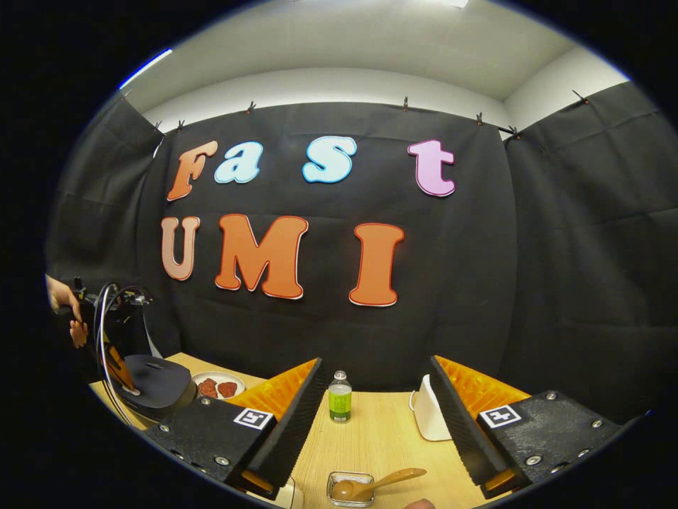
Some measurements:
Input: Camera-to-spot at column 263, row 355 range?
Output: about 74.9 cm
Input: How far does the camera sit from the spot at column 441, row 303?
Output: about 71.3 cm
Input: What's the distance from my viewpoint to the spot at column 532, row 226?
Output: about 69.0 cm
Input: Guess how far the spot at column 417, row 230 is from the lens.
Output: about 75.0 cm
